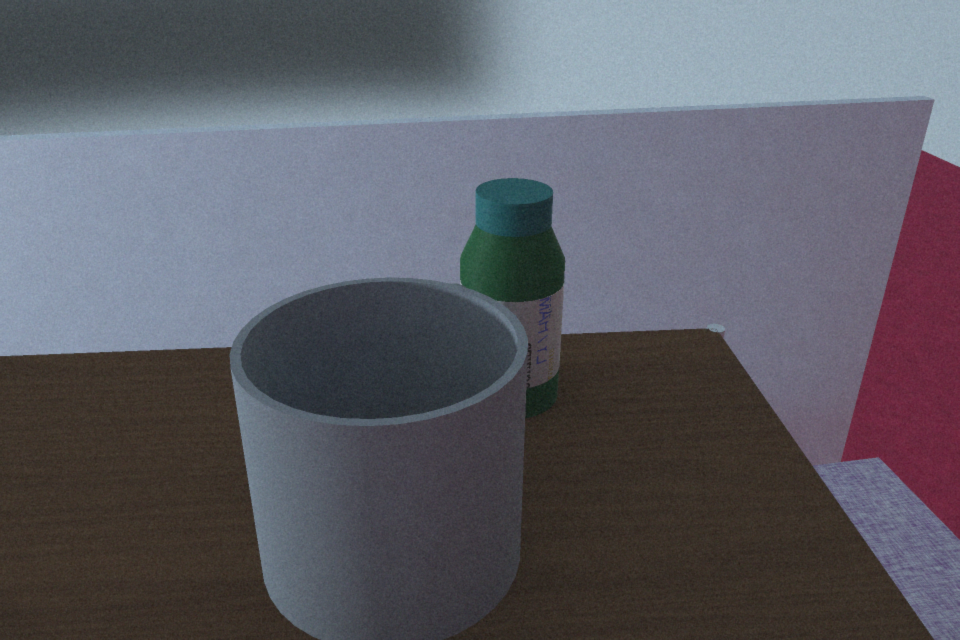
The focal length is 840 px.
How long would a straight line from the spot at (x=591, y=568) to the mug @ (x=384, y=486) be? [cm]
approx. 9.3 centimeters
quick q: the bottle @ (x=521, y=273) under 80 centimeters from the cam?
yes
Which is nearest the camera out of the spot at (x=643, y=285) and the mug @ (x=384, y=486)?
the mug @ (x=384, y=486)
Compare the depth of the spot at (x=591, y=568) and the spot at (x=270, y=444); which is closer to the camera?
the spot at (x=270, y=444)
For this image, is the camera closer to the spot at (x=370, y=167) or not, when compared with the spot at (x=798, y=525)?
no
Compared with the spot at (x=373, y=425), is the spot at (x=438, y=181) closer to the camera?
no
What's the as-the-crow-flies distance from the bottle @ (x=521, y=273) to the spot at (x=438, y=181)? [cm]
approx. 71.1 centimeters
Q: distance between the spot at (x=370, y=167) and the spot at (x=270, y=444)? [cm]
approx. 79.8 centimeters
